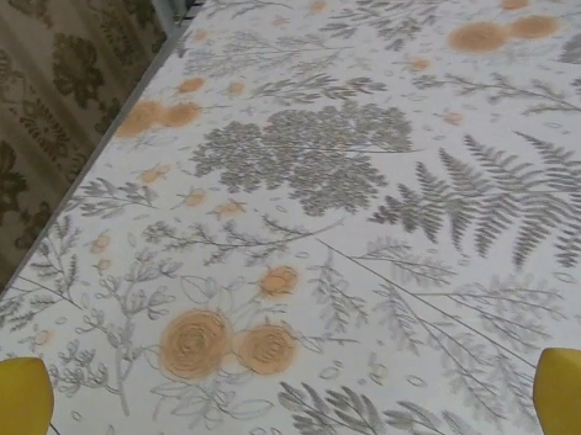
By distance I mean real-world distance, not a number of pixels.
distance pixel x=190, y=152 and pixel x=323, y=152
10.2 centimetres
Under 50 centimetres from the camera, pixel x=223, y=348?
Yes
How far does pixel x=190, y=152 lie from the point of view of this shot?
35.6 centimetres
